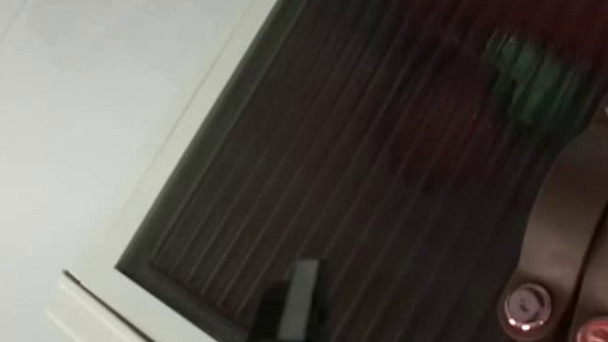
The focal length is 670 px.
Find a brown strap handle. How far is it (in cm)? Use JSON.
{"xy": [593, 163], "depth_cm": 21.0}
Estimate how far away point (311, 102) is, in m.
0.301
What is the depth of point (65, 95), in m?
0.903
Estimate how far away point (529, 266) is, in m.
0.214
